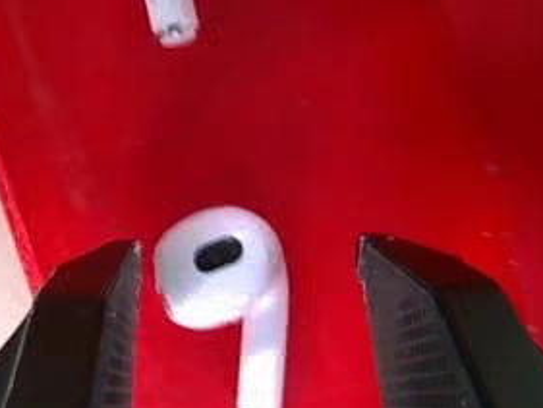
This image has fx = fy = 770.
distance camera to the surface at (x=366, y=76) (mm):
123
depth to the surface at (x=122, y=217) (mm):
115
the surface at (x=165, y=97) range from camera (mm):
116
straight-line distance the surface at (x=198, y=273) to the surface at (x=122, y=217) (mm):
19
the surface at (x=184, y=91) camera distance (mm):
116
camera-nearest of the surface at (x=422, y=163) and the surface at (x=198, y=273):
surface at (x=198, y=273)
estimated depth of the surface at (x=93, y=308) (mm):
74
